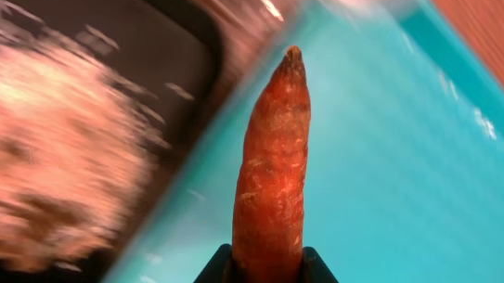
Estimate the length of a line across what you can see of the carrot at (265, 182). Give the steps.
Actual size ≈ 1.9 cm
Edge pixels: (238, 181), (303, 185)
Size in the image = √((303 − 238)² + (185 − 181)²) = 65 px
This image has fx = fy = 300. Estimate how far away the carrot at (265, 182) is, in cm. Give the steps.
Distance from the camera = focal length × actual size ÷ size in the image = 300 × 1.9 ÷ 65 = 8.8 cm
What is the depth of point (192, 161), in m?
0.186
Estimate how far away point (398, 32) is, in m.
0.191
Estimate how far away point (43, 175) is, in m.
0.163
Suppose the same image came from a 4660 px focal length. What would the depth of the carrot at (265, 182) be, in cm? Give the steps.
Distance from the camera = focal length × actual size ÷ size in the image = 4660 × 1.9 ÷ 65 = 136.2 cm
